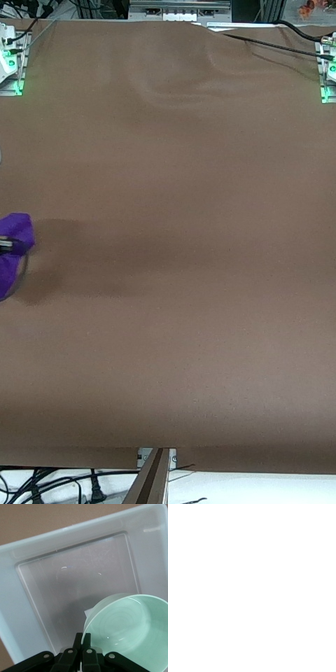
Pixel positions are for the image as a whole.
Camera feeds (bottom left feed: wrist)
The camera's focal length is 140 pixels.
the bowl at (x=136, y=630) camera depth: 19 centimeters
deeper object, the point at (x=4, y=554) vs the point at (x=31, y=586): The point at (x=31, y=586)
the point at (x=37, y=563) camera distance: 25 centimeters
more remote of the point at (x=121, y=519) and the point at (x=53, y=607): The point at (x=53, y=607)
the point at (x=101, y=592) observed depth: 27 centimeters
